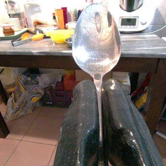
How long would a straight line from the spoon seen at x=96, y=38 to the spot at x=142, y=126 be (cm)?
8.3 centimeters
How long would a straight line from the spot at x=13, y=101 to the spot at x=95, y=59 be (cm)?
129.5 centimeters
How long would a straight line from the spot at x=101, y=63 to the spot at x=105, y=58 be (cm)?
0.5 centimeters
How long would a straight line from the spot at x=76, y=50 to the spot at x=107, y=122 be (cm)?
7.3 centimeters
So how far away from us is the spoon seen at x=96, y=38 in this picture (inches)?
4.7 inches
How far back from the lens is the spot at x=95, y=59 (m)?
0.117 meters
